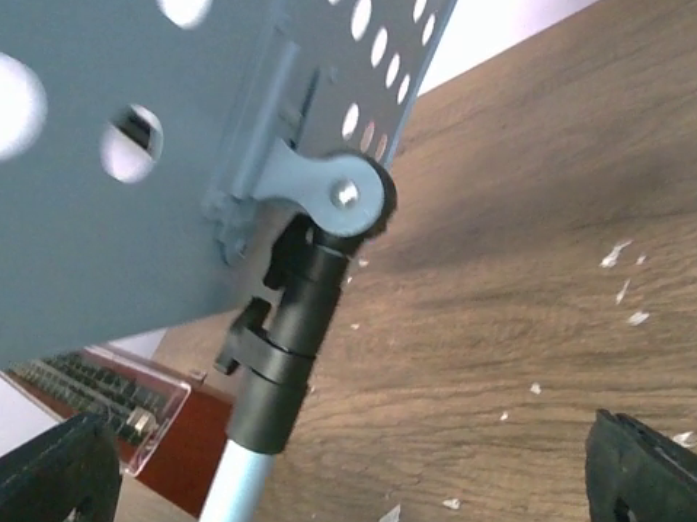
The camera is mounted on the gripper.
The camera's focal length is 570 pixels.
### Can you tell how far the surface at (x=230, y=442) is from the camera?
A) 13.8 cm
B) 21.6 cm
B)

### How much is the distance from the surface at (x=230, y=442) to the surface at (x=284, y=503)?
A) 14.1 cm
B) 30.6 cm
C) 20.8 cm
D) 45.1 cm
C)

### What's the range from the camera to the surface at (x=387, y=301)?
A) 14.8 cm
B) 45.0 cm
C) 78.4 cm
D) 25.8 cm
B)

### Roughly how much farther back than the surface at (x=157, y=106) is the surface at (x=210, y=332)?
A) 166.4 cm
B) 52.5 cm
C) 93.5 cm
B)

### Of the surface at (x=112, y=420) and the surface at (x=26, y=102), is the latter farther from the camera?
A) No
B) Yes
A)

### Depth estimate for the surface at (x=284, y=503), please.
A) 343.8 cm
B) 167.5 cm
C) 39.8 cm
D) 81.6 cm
C)

